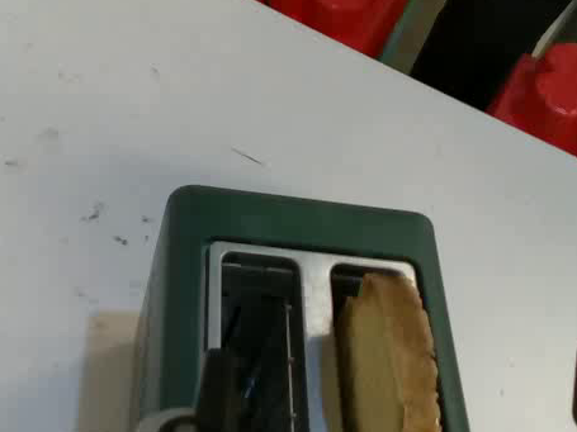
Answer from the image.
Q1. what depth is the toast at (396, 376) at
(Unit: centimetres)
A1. 25.0

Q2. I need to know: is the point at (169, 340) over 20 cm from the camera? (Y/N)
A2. Y

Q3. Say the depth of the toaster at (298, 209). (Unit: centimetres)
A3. 34.5

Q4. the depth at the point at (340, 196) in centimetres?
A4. 57.2

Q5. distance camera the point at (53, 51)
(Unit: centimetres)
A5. 58.6

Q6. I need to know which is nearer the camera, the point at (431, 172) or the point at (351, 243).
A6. point at (351, 243)

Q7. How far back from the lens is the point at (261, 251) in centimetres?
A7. 32.8

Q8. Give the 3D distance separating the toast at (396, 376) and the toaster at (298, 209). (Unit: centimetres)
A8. 11.4

